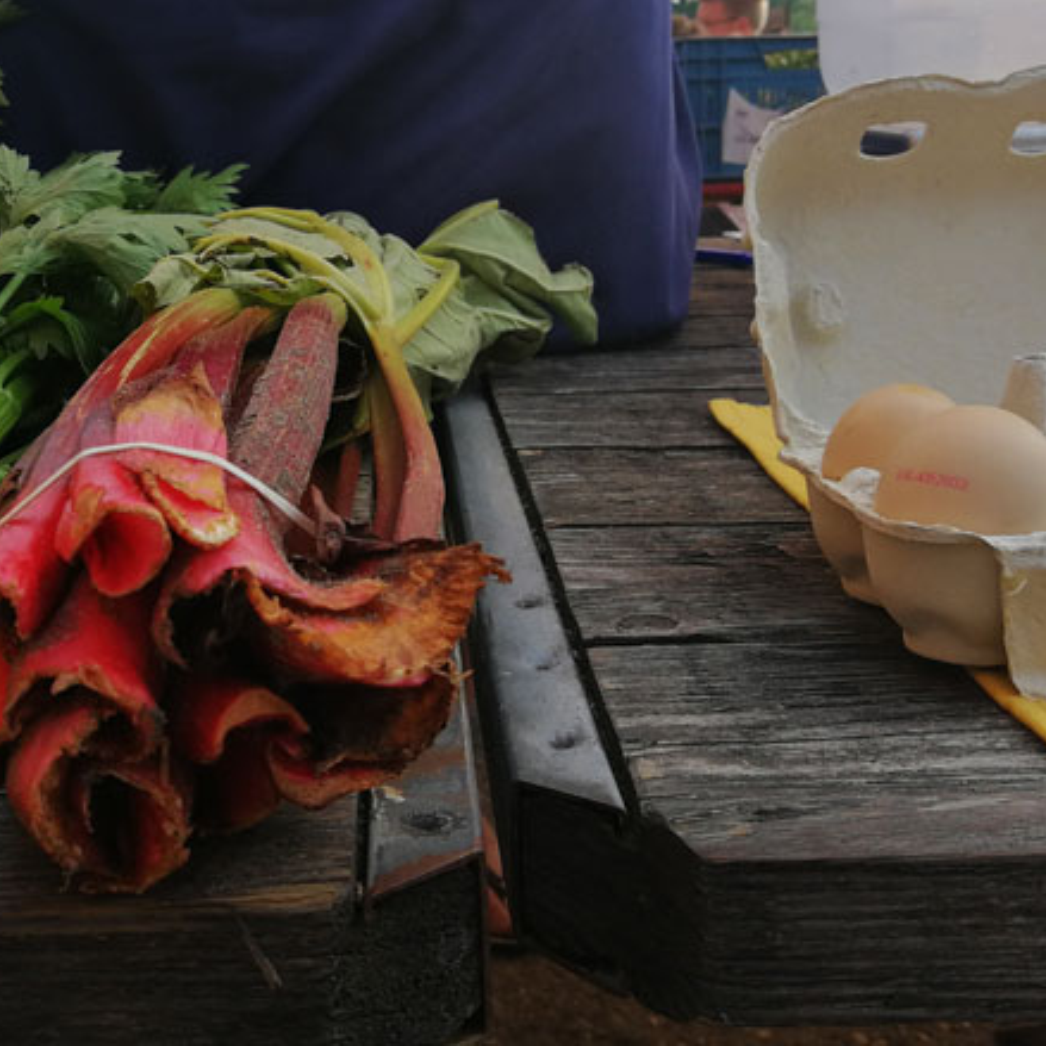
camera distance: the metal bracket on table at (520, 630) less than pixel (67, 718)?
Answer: No.
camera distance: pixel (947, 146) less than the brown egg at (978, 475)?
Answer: No.
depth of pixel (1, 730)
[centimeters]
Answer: ~46.2 centimeters.
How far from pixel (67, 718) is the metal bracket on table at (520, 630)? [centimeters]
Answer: ~20.5 centimeters.
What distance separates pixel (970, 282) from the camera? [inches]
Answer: ~30.1 inches.
